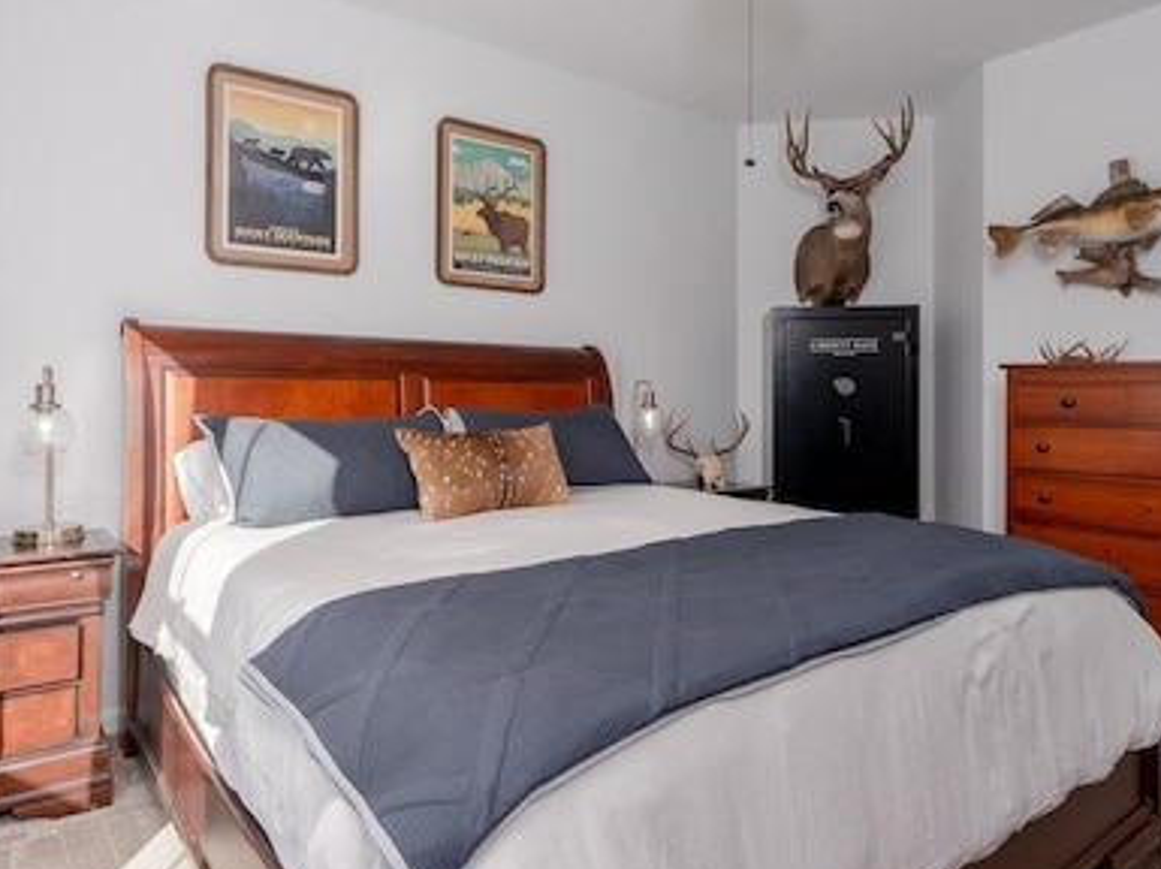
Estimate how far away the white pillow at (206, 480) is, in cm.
268.9
